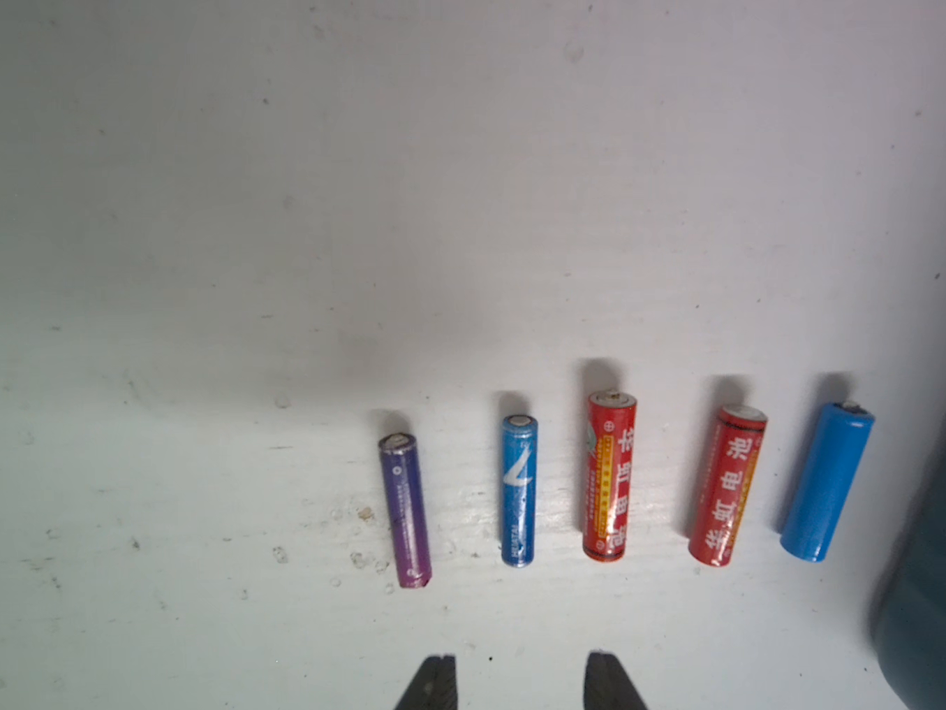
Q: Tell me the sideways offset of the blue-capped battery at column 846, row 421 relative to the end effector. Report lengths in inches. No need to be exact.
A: right 4 inches
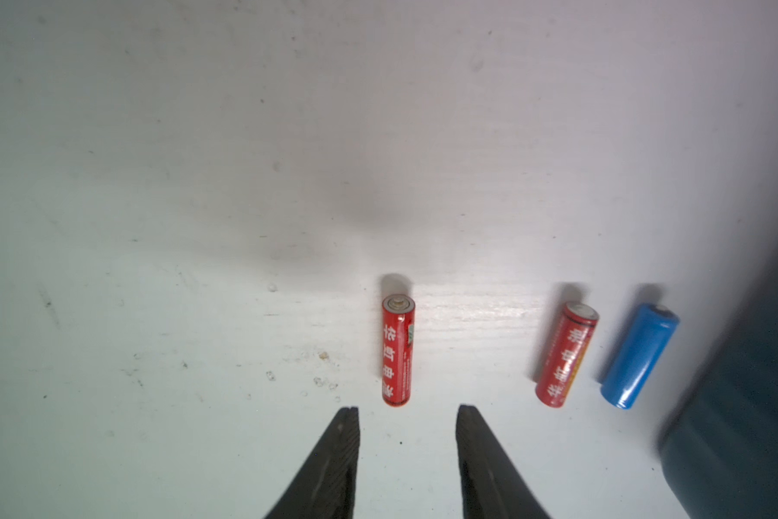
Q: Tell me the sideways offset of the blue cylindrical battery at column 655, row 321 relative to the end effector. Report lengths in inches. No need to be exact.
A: right 4 inches
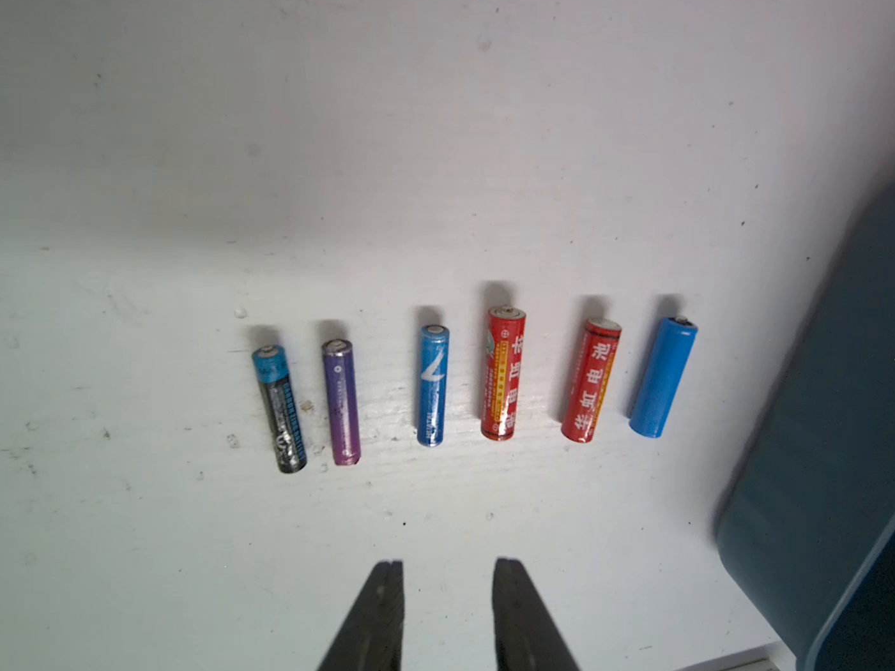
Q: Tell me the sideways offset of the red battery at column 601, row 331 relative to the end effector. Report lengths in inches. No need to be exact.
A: right 2 inches
